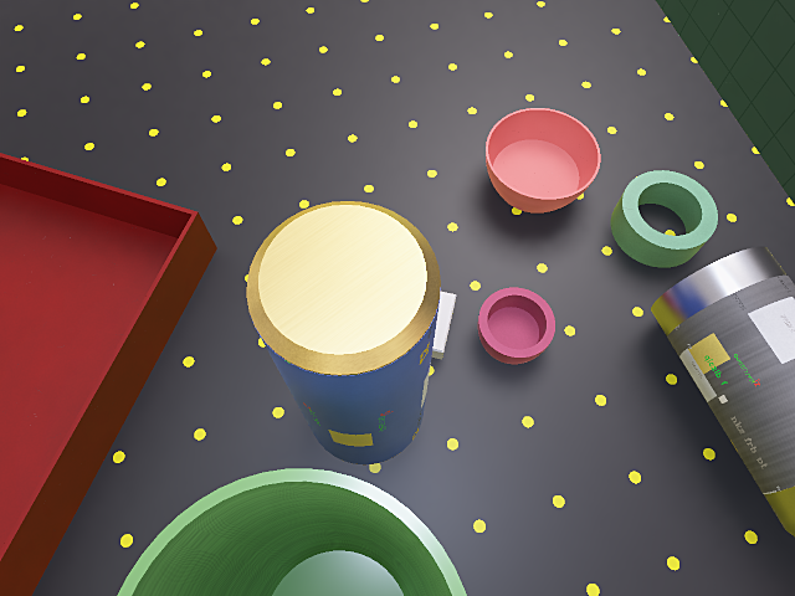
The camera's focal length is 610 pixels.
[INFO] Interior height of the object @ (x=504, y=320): 1.1 cm
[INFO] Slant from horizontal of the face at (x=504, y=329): 0 deg
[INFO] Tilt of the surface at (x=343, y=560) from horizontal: 0 deg
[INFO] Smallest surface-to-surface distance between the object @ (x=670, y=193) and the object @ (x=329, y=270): 13.1 cm
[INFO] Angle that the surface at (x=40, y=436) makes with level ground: 0 deg
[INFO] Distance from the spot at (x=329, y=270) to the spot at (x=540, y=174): 20.4 cm
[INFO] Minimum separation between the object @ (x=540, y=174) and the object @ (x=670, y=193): 1.7 cm
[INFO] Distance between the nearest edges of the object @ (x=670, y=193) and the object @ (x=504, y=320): 6.0 cm
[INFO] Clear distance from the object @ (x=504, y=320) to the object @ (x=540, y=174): 4.7 cm
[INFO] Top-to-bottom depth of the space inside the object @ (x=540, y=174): 1.9 cm
